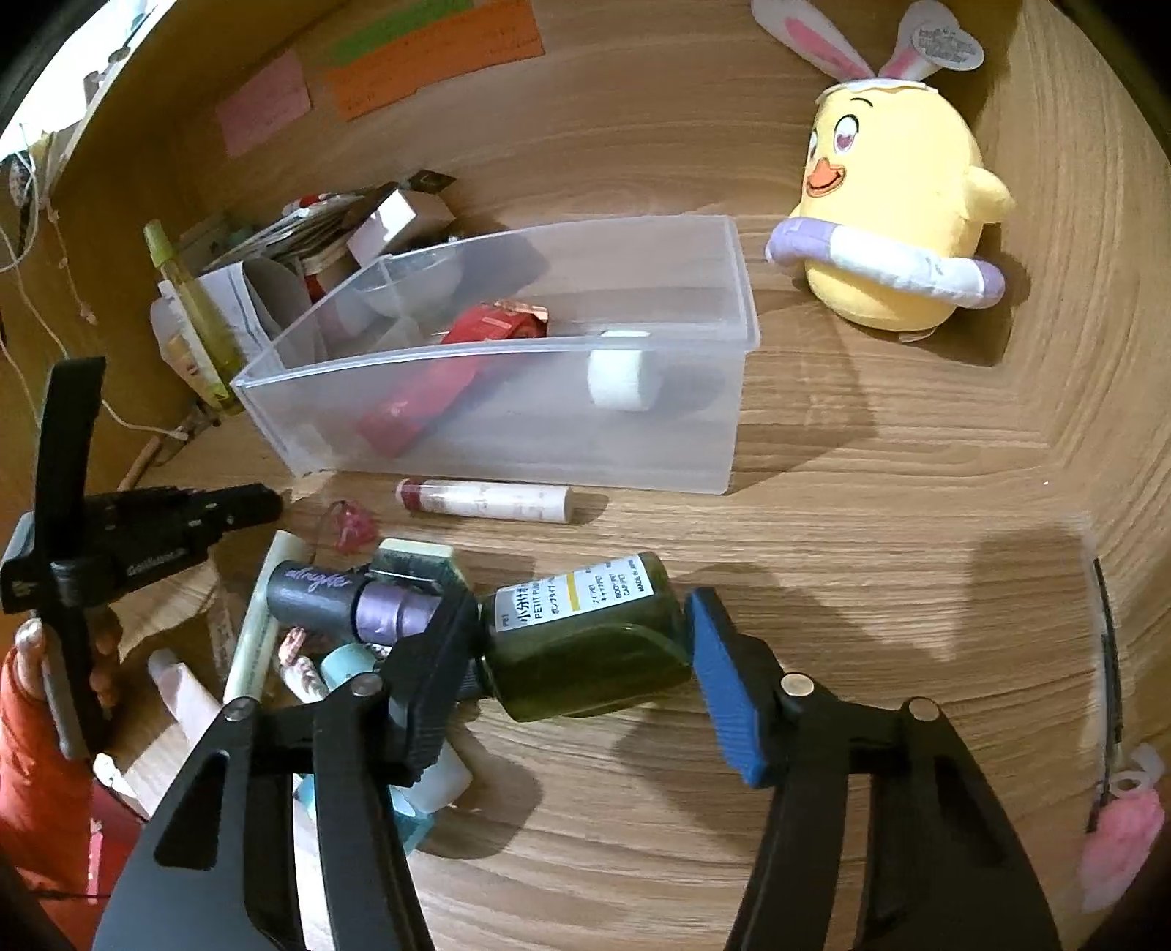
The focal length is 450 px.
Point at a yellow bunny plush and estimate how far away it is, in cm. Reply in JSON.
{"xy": [894, 218], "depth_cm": 16.1}
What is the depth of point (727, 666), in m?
0.08
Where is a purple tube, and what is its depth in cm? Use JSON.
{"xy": [343, 596], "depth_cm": 14.0}
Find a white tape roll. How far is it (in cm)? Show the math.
Pixel: (618, 376)
Endpoints: (588, 380), (661, 380)
Size in pixels = 661 - 588 = 73 px
Physical size: about 2.5 cm
Distance from the camera = focal length * physical size / size in pixels = 450 * 2.5 / 73 = 15.4 cm
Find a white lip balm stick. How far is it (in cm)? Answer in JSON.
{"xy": [487, 500], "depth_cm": 18.6}
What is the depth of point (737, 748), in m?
0.07
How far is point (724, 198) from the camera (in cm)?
30.8
